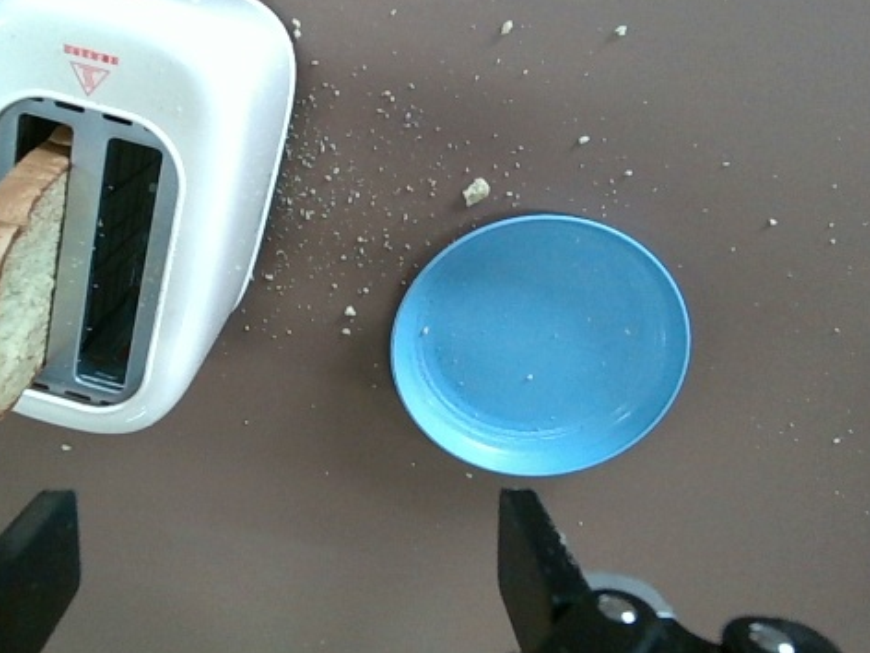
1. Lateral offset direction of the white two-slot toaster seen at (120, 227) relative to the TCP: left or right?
left
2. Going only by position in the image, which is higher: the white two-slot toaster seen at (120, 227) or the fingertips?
the white two-slot toaster seen at (120, 227)
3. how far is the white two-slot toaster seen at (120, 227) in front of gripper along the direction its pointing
about 202 millimeters
